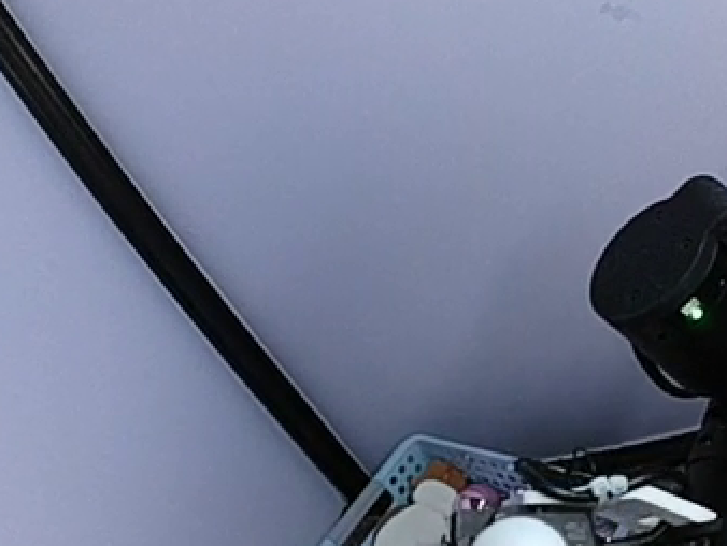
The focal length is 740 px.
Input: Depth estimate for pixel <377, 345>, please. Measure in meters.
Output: The depth is 0.773 m.
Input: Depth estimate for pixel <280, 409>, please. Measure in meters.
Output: The depth is 0.842 m.
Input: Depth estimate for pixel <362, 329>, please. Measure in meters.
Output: The depth is 0.769 m.
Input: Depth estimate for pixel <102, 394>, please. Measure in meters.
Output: The depth is 0.663 m.
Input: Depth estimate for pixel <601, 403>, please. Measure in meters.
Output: The depth is 0.728 m.
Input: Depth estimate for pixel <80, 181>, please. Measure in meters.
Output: The depth is 0.718 m.
